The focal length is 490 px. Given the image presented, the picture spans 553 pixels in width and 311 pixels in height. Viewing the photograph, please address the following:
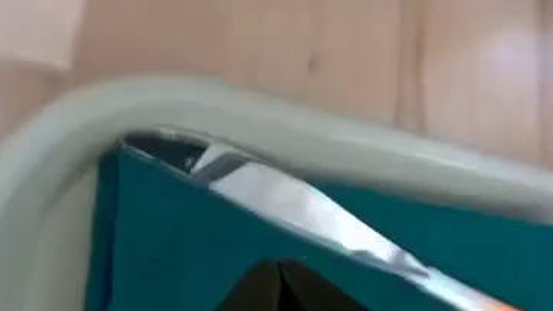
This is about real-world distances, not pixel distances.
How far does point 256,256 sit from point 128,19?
102mm

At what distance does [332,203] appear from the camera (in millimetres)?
200

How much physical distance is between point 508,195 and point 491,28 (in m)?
0.09

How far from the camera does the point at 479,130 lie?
25.9 cm

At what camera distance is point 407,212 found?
22.1 cm

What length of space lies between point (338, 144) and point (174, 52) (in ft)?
0.24

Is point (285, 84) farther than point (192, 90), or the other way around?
point (285, 84)

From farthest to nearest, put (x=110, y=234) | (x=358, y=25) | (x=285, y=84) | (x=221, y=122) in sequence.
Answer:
(x=358, y=25), (x=285, y=84), (x=221, y=122), (x=110, y=234)

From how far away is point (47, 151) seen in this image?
0.477 feet

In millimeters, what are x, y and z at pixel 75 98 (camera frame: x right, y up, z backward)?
(-65, 19, -155)

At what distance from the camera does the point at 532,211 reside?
0.25 meters

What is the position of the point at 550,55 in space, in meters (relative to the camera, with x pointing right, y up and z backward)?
(0.150, 0.054, -0.297)

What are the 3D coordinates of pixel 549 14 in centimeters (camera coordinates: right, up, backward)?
(15.1, 7.8, -30.4)

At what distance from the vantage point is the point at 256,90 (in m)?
0.20

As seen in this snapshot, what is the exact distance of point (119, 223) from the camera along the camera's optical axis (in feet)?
0.53

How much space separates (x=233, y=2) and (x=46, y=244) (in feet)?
0.40

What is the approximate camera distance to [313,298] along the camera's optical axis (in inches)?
3.26

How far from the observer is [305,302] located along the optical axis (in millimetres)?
80

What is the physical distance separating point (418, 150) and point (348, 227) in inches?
1.94

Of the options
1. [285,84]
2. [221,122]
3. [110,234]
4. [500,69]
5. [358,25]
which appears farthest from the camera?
[500,69]

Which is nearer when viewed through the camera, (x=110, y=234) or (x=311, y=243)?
(x=110, y=234)

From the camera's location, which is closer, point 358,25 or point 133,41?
point 133,41

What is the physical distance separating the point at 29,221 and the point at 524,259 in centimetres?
22.2
